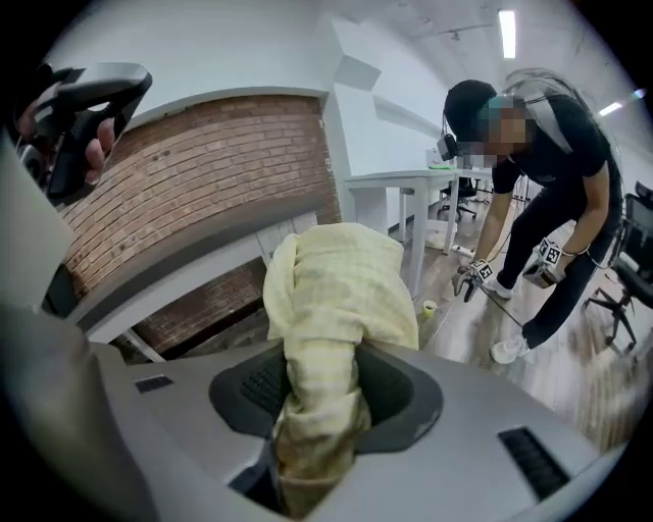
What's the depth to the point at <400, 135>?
Around 139.6 cm.
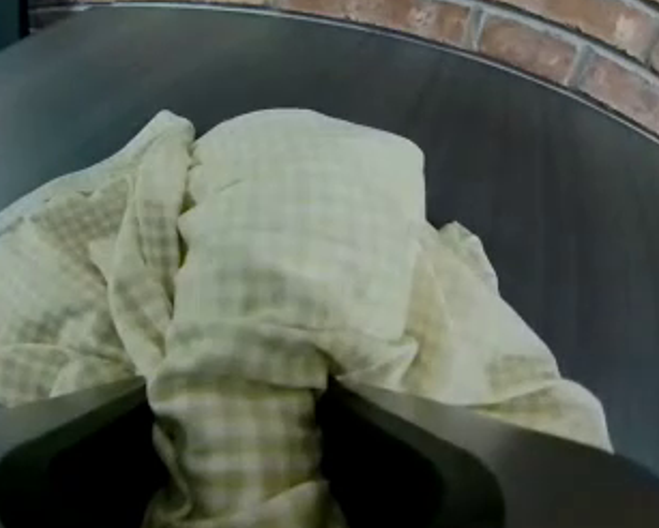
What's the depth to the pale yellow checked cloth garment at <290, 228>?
Around 9.9 cm.
